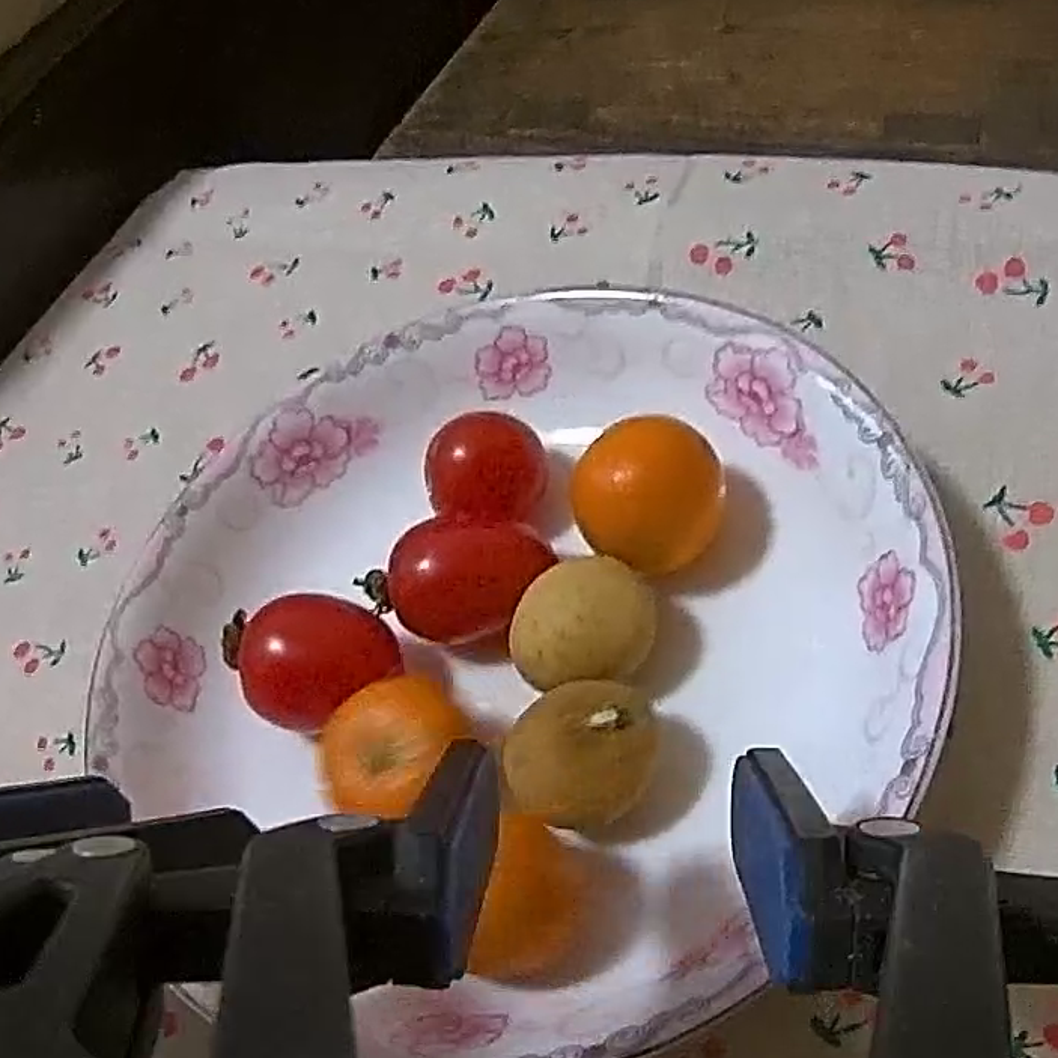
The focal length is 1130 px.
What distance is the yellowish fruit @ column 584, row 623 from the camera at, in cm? 21.7
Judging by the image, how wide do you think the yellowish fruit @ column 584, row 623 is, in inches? 1.2
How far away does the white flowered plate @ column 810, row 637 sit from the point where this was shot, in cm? 22.3
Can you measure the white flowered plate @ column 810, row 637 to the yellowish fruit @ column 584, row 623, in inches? 1.8
